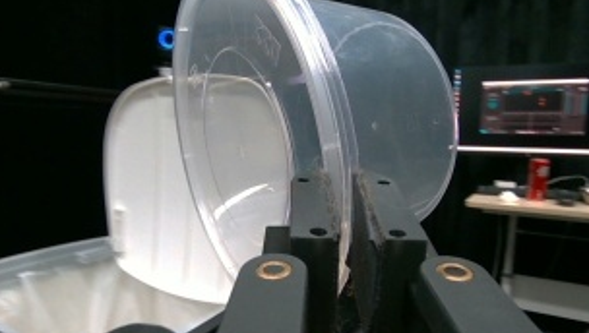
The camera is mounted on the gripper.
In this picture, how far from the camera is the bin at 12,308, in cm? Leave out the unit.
27.8
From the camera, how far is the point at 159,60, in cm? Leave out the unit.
146.0
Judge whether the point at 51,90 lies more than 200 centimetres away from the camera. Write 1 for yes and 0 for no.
0
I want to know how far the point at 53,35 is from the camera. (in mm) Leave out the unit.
1128
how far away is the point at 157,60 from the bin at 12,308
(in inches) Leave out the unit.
50.5
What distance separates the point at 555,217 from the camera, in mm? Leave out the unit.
1295
